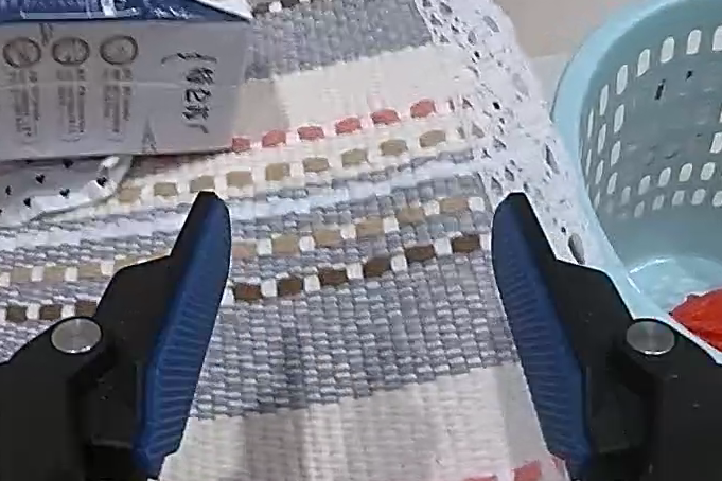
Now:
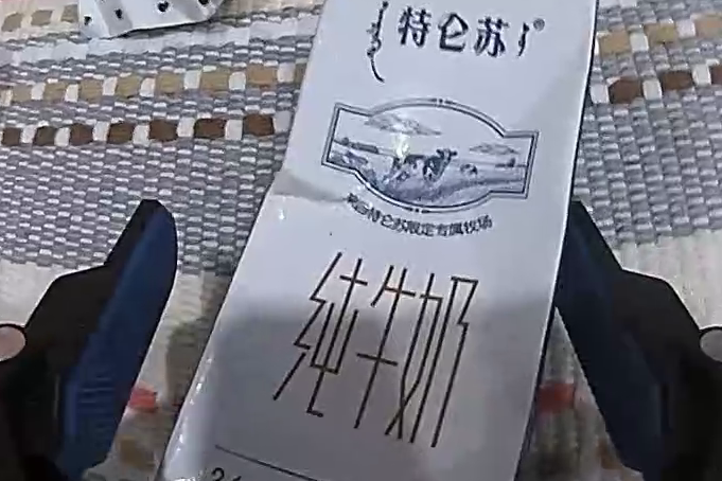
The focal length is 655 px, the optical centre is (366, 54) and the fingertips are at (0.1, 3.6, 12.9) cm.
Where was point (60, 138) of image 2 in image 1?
out of view
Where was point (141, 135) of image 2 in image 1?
[0, 317]
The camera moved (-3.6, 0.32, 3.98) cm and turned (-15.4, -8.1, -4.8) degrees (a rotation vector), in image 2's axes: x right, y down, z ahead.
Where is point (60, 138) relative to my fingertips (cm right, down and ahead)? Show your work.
Same point in image 1: out of view, so can't triangulate
Estimated depth: about 16.6 cm
Right of the camera: about -8.4 cm
Down from the camera: about 2.3 cm
Offset = (right, down, depth) - fingertips = (-8.4, 2.3, 16.6) - (0.1, 3.6, 12.9) = (-8.5, -1.3, 3.7) cm
If I closed now, would that point be between the fingertips? no
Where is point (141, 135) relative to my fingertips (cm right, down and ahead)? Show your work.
Same point in image 1: (0, 317)
Lens distortion: too large to triangulate
Estimated depth: about 16.3 cm
Right of the camera: about -5.9 cm
Down from the camera: about 2.1 cm
Offset = (right, down, depth) - fingertips = (-5.9, 2.1, 16.3) - (0.1, 3.6, 12.9) = (-6.0, -1.5, 3.4) cm
If I closed now, would that point be between the fingertips? no
